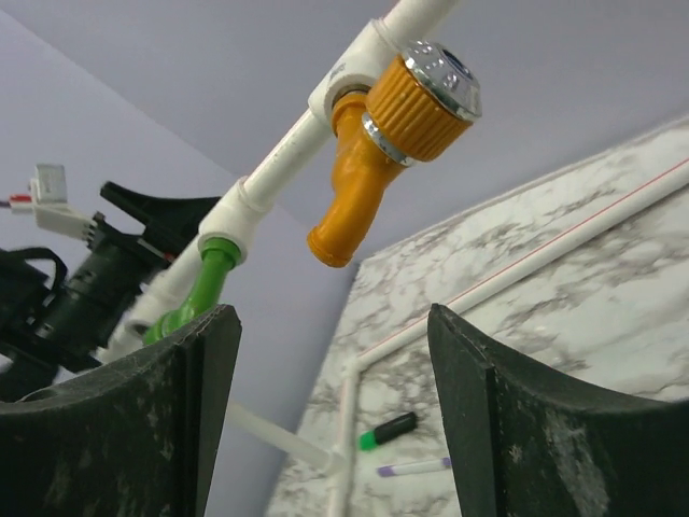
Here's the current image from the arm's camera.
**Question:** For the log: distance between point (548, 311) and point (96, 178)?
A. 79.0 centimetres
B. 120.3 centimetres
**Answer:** A

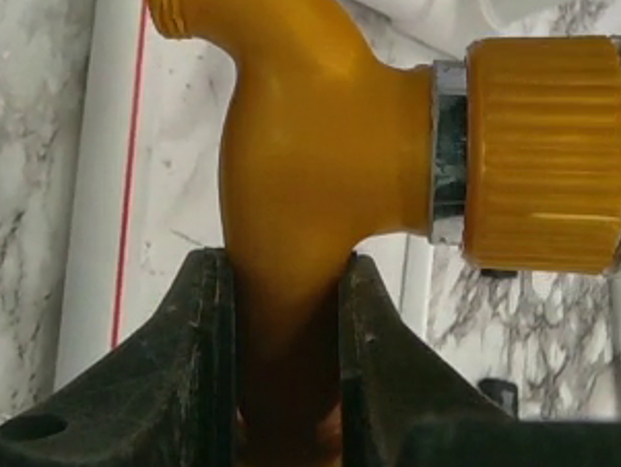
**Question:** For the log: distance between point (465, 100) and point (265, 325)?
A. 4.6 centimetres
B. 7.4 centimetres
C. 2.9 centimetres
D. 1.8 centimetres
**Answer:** A

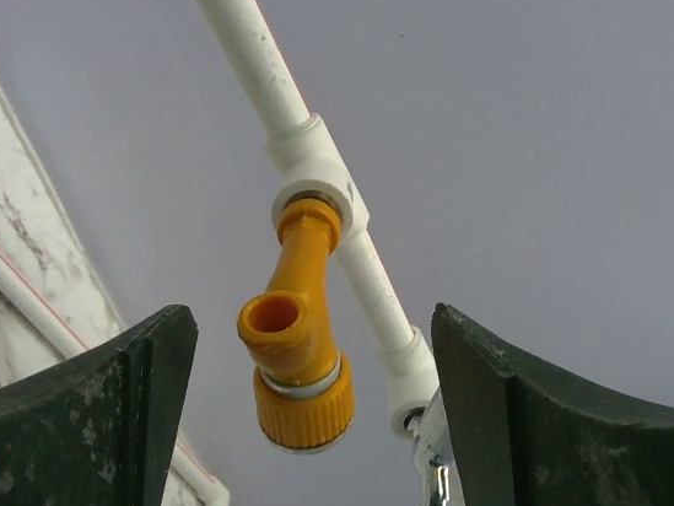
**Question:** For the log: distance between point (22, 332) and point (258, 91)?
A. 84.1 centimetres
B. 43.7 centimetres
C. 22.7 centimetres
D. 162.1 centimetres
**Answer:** B

